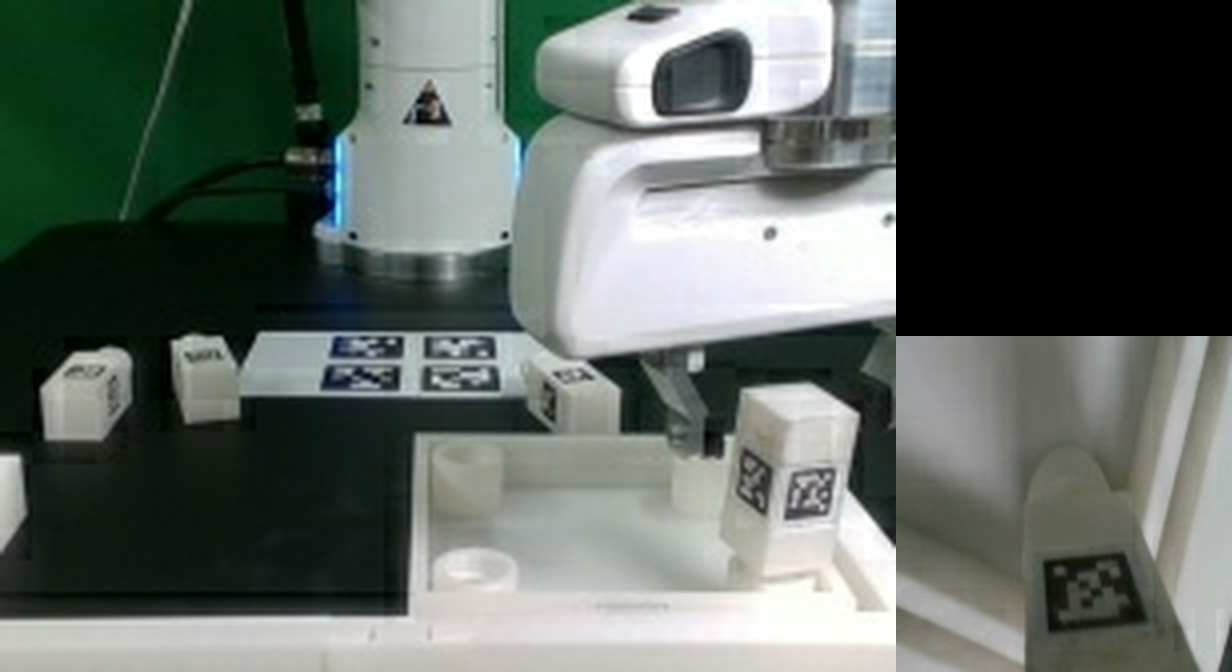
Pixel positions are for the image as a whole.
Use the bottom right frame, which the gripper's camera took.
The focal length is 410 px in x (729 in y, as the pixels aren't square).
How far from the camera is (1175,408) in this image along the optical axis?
0.131m

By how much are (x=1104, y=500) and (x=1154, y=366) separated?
0.156 ft

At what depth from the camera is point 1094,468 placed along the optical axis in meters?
0.153

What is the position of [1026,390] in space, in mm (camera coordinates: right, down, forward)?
(-14, -23, 152)

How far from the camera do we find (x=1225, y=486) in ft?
0.436

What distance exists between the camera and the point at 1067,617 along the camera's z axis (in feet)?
0.281

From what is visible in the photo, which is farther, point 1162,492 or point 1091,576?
point 1162,492

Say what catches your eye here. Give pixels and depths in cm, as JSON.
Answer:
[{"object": "leg", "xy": [1089, 594], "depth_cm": 9.1}]

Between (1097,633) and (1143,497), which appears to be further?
(1143,497)

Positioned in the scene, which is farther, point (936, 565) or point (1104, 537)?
point (936, 565)

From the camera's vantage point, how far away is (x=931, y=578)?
141 millimetres

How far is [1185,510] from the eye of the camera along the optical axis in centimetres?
13.4

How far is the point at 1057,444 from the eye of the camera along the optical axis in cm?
15.6

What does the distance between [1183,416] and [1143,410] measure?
2.6 cm

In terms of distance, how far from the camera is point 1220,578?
0.451ft

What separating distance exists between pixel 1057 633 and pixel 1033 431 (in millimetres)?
79

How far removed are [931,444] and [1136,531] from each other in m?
0.083

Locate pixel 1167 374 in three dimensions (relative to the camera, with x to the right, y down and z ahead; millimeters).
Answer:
(34, -24, 139)
